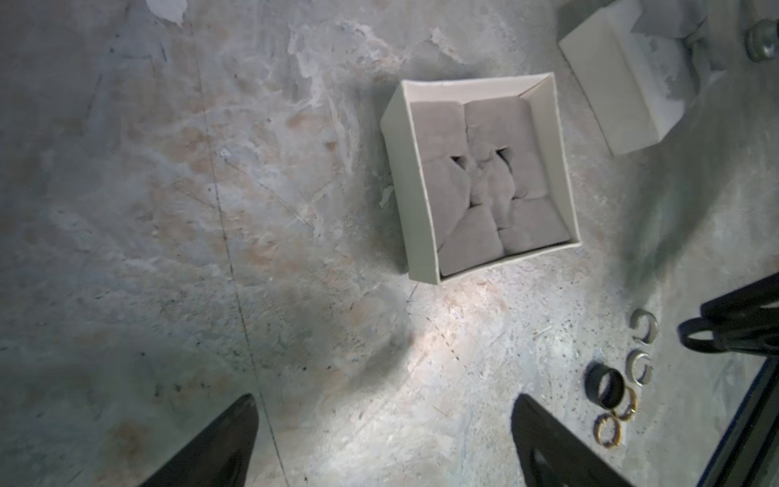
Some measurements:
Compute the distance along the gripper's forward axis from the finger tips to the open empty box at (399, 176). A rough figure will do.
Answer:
about 6 cm
